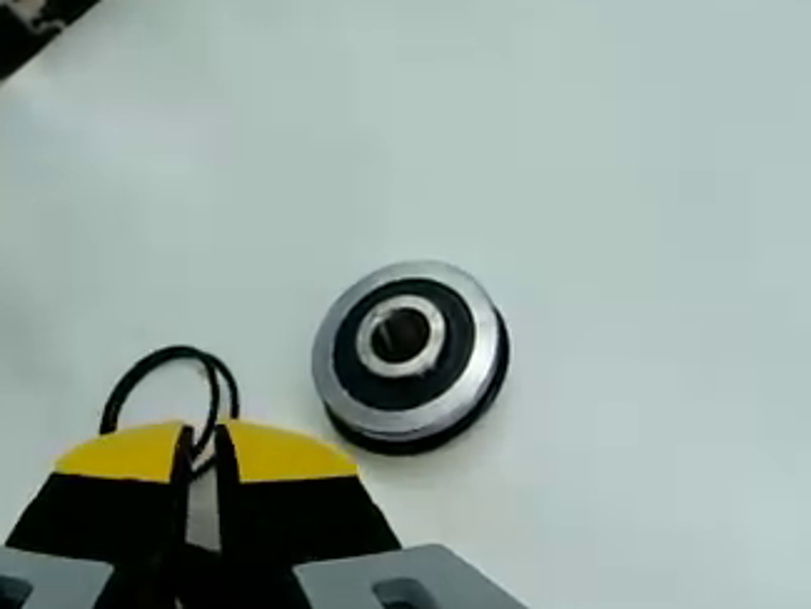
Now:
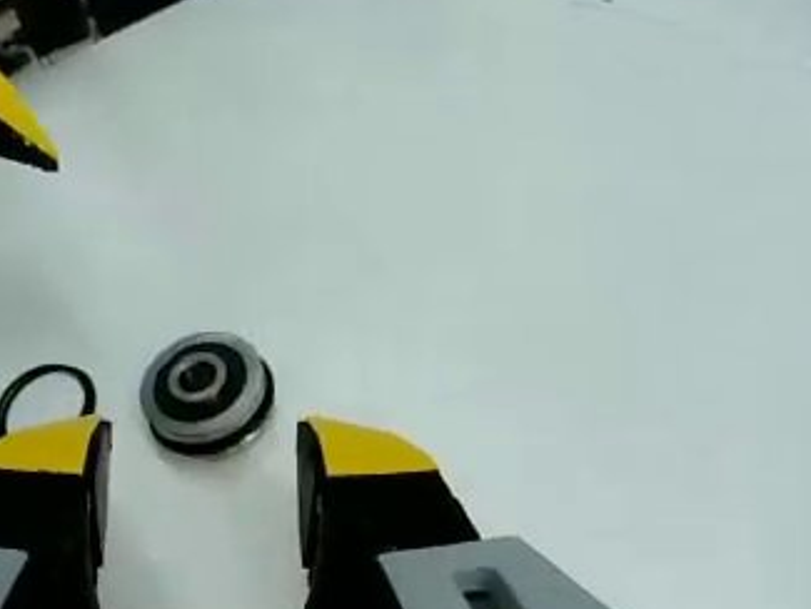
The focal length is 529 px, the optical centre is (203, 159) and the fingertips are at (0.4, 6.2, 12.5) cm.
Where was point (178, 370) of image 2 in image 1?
[368, 330]
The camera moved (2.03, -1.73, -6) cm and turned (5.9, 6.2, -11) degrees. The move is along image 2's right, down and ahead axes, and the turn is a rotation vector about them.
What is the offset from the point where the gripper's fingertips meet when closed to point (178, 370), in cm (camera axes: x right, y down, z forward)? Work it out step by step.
Same point in image 1: (368, 330)
Lens distortion: significant, but it mostly cancels in the depth
With the camera's turn undone = (368, 330) rotated by (-5.9, -6.2, 11) degrees = (272, 411)
Shift in x = 272 - 178 = 94 px
Pixels from centre = 272 - 203 = 69 px
Depth = (focal length * move right - pixels from centre * move ahead) / shift = (529 * 2.03 - 69 * (-6)) / 94 = (1073.87 - (-414)) / 94 = 1487.87 / 94 = 15.8 cm
Right of the camera ≈ -0.8 cm
Down from the camera ≈ 6.6 cm
From the fingertips = (right, down, depth) - fingertips = (-0.8, 6.6, 15.8) - (0.4, 6.2, 12.5) = (-1.2, 0.4, 3.3) cm
Between the fingers? no
